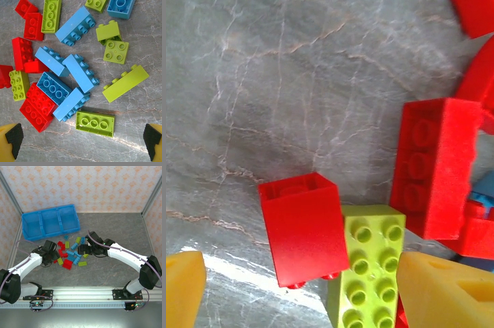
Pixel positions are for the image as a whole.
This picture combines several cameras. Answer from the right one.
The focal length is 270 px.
(1) sideways offset the yellow-green two-row brick @ <369, 267> vs gripper
Give it in inches. Count left as positive.
Solution: -1.3
(2) How far past the fingertips, in the pointing direction, is the yellow-green two-row brick @ <369, 267>? Give it in inches.
Solution: 1.0
(3) Report fingertip-to-small red brick @ <303, 229> range. Give it in inches.
Solution: 0.7
(4) Which way, up or down in the wrist camera picture, should the jaws move so they point straight at the yellow-green two-row brick @ <369, 267>?
Solution: down
